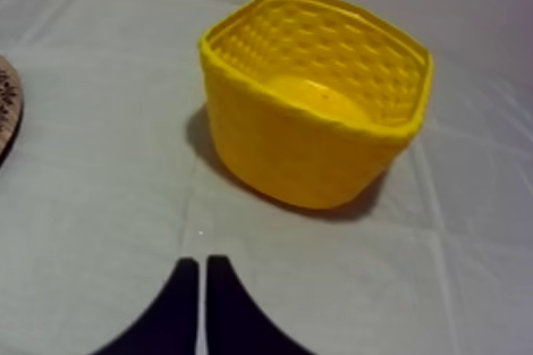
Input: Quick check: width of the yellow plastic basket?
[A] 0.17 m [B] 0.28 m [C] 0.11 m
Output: [A]
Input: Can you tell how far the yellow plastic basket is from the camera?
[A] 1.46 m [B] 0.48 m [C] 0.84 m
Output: [B]
